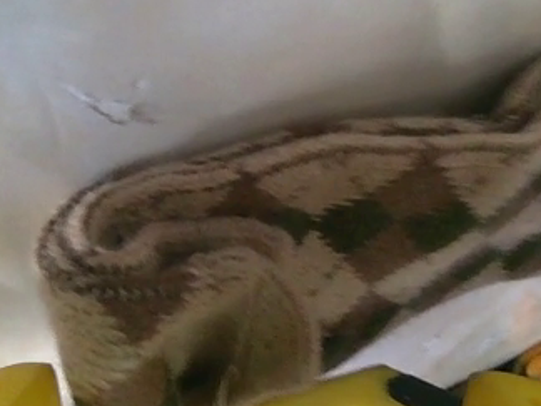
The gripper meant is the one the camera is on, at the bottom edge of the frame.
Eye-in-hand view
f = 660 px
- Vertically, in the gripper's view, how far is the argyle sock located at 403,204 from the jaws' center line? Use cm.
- Up by 2.1 cm.
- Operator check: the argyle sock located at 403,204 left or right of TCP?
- Right.
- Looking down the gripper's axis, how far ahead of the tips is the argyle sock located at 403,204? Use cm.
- 1.9 cm.
